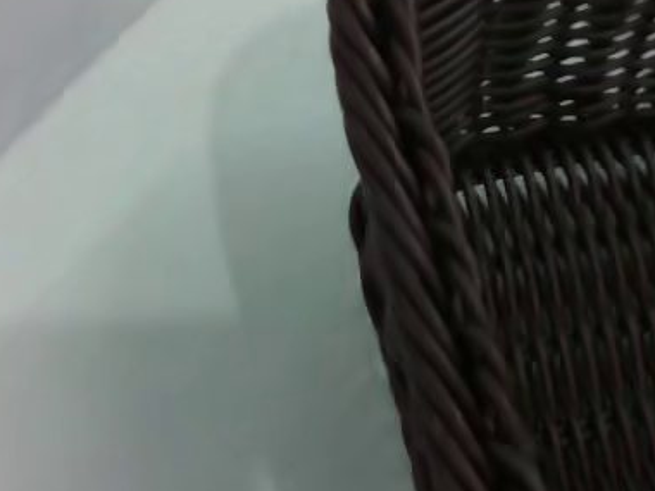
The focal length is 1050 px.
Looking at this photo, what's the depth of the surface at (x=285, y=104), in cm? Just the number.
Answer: 40.5
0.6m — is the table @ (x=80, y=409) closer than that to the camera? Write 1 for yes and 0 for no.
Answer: 1
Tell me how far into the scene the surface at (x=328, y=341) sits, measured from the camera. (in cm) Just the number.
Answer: 36.9
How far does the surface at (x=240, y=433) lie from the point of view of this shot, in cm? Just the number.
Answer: 35.2
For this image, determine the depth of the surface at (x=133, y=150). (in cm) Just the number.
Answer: 39.0
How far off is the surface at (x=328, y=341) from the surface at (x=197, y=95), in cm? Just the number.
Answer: 11.0
